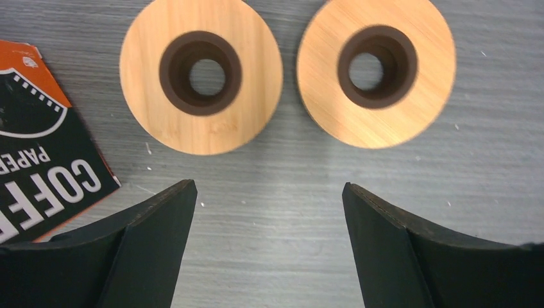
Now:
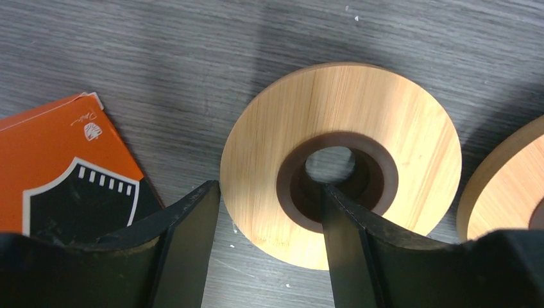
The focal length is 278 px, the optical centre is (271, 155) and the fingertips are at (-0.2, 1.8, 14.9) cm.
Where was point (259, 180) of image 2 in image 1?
[148, 78]
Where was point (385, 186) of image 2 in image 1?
[233, 69]
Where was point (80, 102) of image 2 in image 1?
[22, 45]
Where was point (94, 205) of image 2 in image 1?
[25, 101]
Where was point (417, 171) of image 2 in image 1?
[250, 53]
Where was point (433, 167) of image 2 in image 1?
[259, 48]
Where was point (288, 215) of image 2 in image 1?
[173, 104]
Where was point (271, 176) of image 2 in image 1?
[155, 73]
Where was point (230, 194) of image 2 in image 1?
[130, 94]
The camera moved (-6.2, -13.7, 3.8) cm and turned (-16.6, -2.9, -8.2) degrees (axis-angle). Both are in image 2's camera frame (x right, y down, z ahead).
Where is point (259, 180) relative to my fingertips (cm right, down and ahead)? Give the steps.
Same point in image 1: (148, 78)
Lens distortion: small
Corrected for the turn = (148, 78) rotated by (16.6, 2.9, 8.2) degrees = (168, -35)
Disparity in y = -35 - 180 = -215 px
Pixels from centre = -35 - 155 = -190 px
Depth = (focal length · move down - pixels from centre · move ahead) / disparity = (278 · (-13.7) - (-190) · 3.8) / (-215) = (-3808.6 - (-722)) / (-215) = -3086.6 / (-215) = 14.4 cm
Right of the camera = (x - centre x) · depth / focal length = (259 - 271) · 14.4 / 278 = -0.6 cm
Down from the camera = (y - centre y) · depth / focal length = (180 - 155) · 14.4 / 278 = 1.3 cm
Offset = (right, down, depth) - fingertips = (-0.6, 1.3, 14.4) - (-0.2, 1.8, 14.9) = (-0.4, -0.5, -0.5) cm
If I closed now, would that point be between the fingertips? yes
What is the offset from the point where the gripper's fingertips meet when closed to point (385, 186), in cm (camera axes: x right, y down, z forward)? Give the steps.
Same point in image 1: (233, 69)
Lens distortion: small
Corrected for the turn = (233, 69) rotated by (16.6, 2.9, 8.2) degrees = (263, -35)
Disparity in y = -35 - 186 = -221 px
Pixels from centre = -35 - 155 = -190 px
Depth = (focal length · move down - pixels from centre · move ahead) / disparity = (278 · (-13.7) - (-190) · 3.8) / (-221) = (-3808.6 - (-722)) / (-221) = -3086.6 / (-221) = 14.0 cm
Right of the camera = (x - centre x) · depth / focal length = (385 - 271) · 14.0 / 278 = 5.7 cm
Down from the camera = (y - centre y) · depth / focal length = (186 - 155) · 14.0 / 278 = 1.6 cm
Offset = (right, down, depth) - fingertips = (5.7, 1.6, 14.0) - (-0.2, 1.8, 14.9) = (5.9, -0.2, -0.9) cm
If I closed now, would that point be between the fingertips? no
